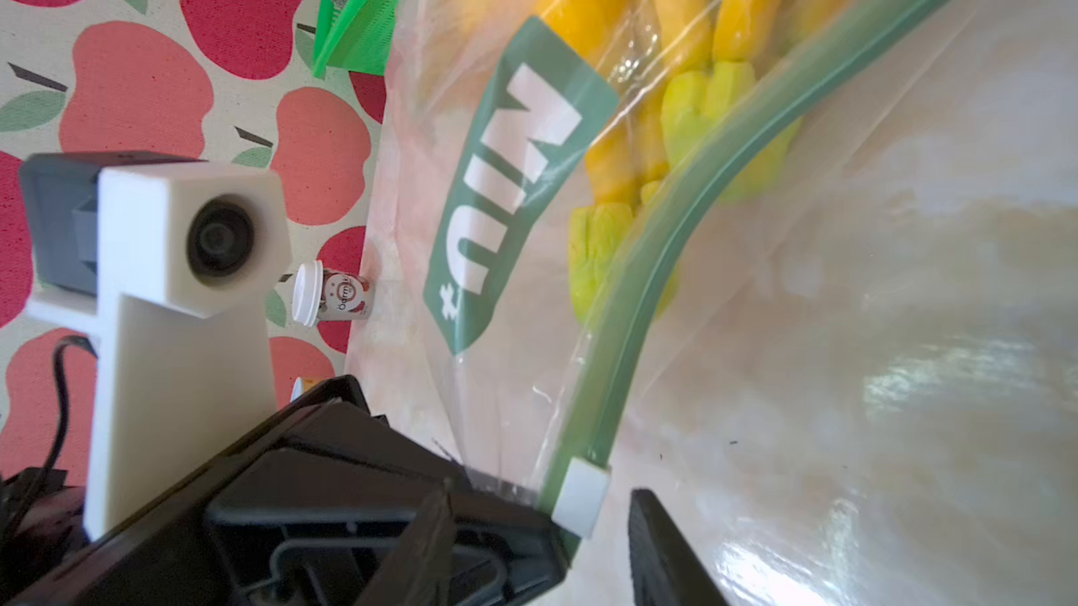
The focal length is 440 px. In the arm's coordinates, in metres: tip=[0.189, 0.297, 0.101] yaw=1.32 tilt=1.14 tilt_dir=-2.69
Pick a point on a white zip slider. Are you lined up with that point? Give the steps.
White zip slider: at (581, 497)
Spot straight below the gripper: (533, 522)
Gap right in the picture ≈ 0.010 m
Gap up in the picture ≈ 0.005 m
Picture right, in the arm's axes = (cos(yaw), sin(yaw)) = (cos(1.32), sin(1.32)) = (0.248, 0.969)
Picture up, in the arm's axes = (-sin(yaw), cos(yaw)) = (-0.969, 0.248)
Move = gap right × picture right + gap up × picture up = 0.010 × (0.248, 0.969) + 0.005 × (-0.969, 0.248) = (-0.002, 0.011) m
Target = tip + move = (0.189, 0.297) + (-0.002, 0.011) = (0.187, 0.308) m
Distance to move = √((-0.002)² + 0.011²) = 0.011 m
Lined up (within 0.02 m)? 0.011 < 0.02, so yes
